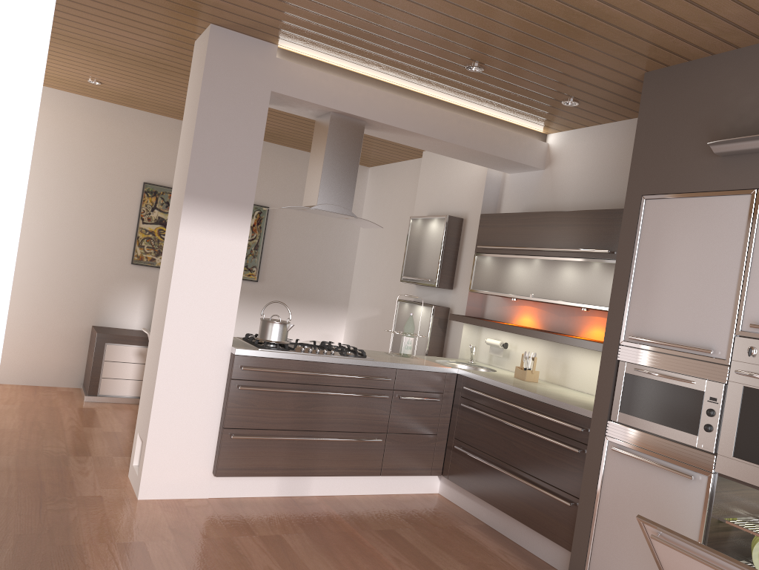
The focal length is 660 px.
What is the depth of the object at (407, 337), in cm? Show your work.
Edges: (411, 313), (405, 355)
Real span ≈ 31.5 cm
Span in pixels = √((411 - 405)² + (355 - 313)²) = 42 px
Distance from the camera = focal length × real span / span in pixels = 660 × 31.5 / 42 = 495.0 cm
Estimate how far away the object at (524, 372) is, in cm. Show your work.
Edges: (523, 353), (523, 381)
Real span ≈ 18.7 cm
Span in pixels = 381 - 353 = 28 px
Distance from the camera = focal length × real span / span in pixels = 660 × 18.7 / 28 = 440.8 cm
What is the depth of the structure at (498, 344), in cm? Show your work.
Edges: (485, 340), (508, 346)
Real span ≈ 18.2 cm
Span in pixels = √((508 - 485)² + (346 - 340)²) = 24 px
Distance from the camera = focal length × real span / span in pixels = 660 × 18.2 / 24 = 500.5 cm
